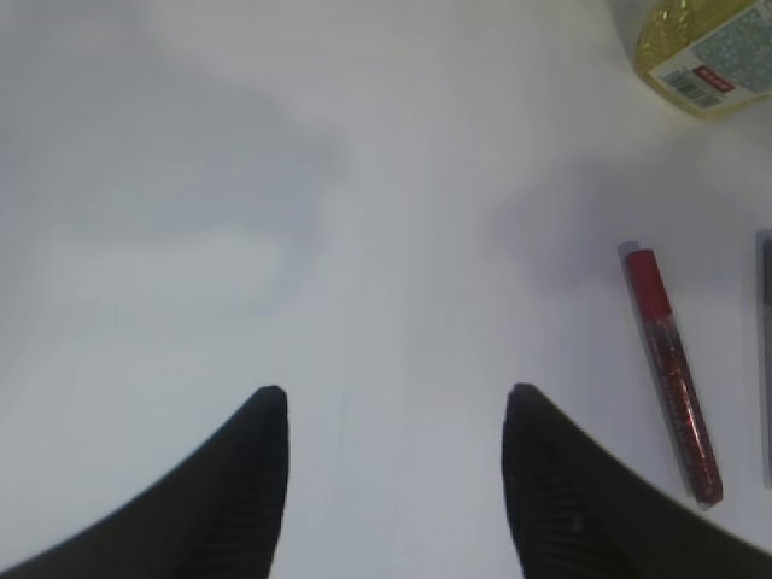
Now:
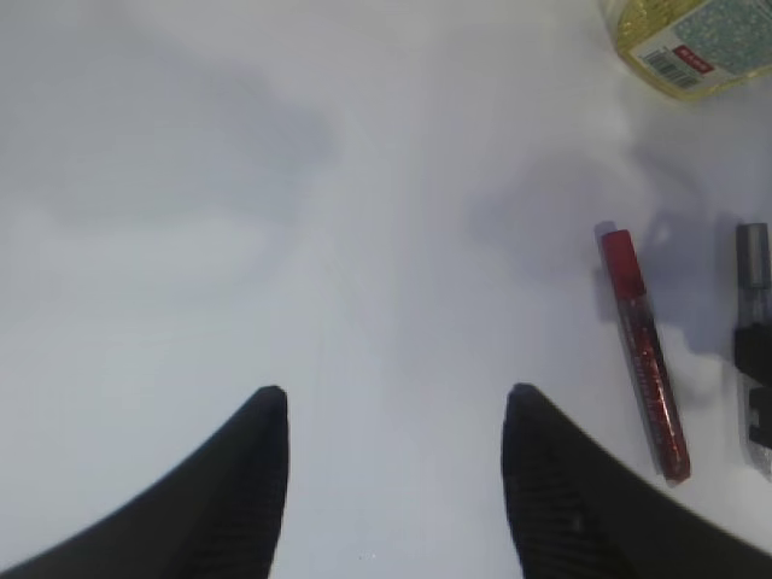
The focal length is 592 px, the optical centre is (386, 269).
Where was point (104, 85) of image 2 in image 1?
[136, 116]
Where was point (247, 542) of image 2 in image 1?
on the gripper
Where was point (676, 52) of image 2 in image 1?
[696, 72]
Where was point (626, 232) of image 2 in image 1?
[650, 251]
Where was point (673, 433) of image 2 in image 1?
[704, 455]
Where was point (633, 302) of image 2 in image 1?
[659, 322]
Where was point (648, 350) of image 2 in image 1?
[676, 371]
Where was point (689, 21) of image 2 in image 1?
[708, 42]
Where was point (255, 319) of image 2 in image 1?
[281, 340]
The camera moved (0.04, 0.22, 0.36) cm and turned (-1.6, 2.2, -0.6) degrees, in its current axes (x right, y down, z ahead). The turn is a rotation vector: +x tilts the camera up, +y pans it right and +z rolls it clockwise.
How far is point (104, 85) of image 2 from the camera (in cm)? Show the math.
In image 1: (136, 116)
Lens distortion: small
Without the rotation = (136, 116) rotated by (1.6, -2.2, 0.6) degrees = (108, 93)
Shift in y = 93 − 85 = 8 px, too small to triangulate
Depth ≈ 26.2 cm
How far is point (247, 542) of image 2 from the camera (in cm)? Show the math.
In image 1: it moves with the camera, so can't triangulate
Depth ≈ 9.1 cm
